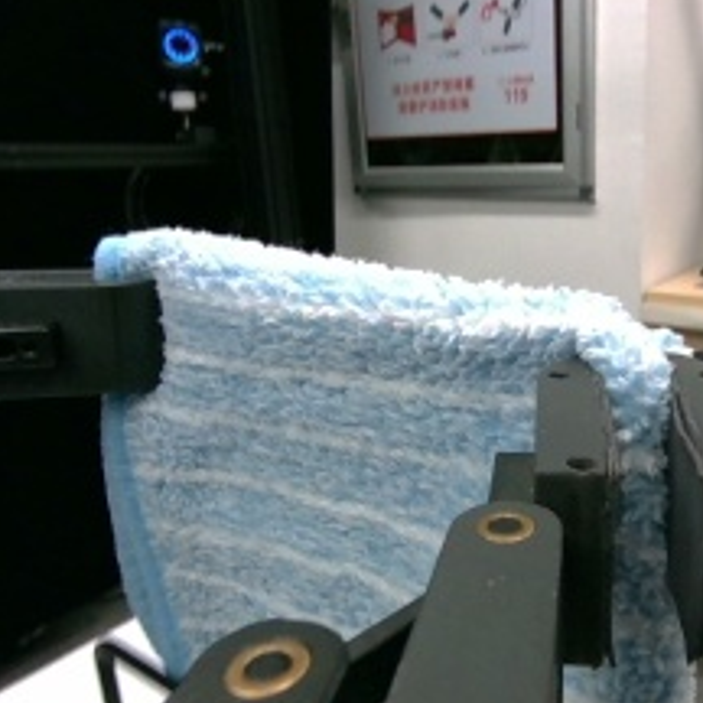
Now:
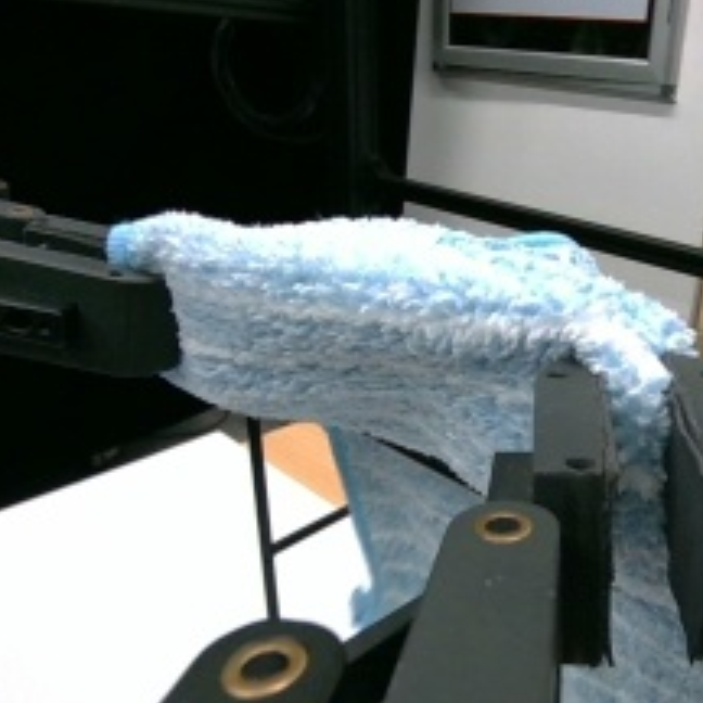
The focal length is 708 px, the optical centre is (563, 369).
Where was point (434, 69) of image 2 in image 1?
[356, 193]
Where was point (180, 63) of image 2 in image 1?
[92, 215]
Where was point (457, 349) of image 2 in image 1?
moved
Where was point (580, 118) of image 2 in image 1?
[505, 226]
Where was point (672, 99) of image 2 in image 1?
[591, 198]
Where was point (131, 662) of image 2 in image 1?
out of view
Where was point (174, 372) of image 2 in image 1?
moved
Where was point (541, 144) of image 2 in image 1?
[470, 254]
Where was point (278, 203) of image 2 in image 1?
hidden
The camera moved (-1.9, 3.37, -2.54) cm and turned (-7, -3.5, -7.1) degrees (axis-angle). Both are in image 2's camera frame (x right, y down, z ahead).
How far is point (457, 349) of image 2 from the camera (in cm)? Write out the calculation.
Same point in image 1: it moved, so can't triangulate
Estimated depth ≈ 12.6 cm
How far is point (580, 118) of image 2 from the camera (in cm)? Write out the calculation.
Same point in image 1: (505, 226)
Lens distortion: small
Without the rotation = (505, 226) rotated by (7, 3.5, 7.1) degrees = (571, 130)
Parallax in y = 130 - 118 = 12 px
Pixels from centre = 130 - 369 = -239 px
Depth = (focal length × move down - pixels from centre × move ahead) / parallax = (708 × 3.37 - (-239) × (-2.54)) / 12 = (2385.96 - 607.06) / 12 = 1778.9 / 12 = 148.2 cm
